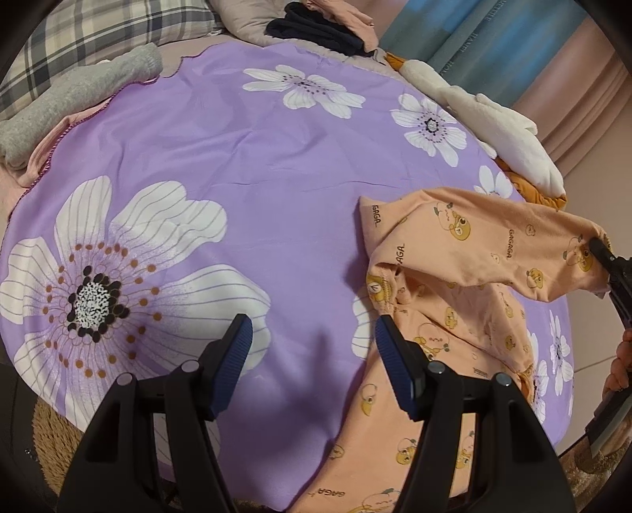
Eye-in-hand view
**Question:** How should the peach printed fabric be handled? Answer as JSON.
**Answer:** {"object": "peach printed fabric", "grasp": "pinch an edge or corner", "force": "gentle but firm", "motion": "lift slowly and spread it flat before folding", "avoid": "pinching the cloth underneath"}

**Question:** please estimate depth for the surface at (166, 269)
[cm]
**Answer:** around 14.2 centimeters

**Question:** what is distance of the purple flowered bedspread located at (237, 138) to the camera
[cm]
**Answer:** around 22.8 centimeters

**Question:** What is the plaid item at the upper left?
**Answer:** A plaid cloth or cushion

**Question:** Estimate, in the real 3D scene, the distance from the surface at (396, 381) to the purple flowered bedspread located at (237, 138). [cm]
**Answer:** around 25.6 centimeters

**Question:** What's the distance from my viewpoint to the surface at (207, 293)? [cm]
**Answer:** around 14.6 centimeters

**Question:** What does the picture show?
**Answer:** Black grippers are working with a piece of printed fabric over a flowered, cloth-covered surface, with other folded fabrics around the far edge.

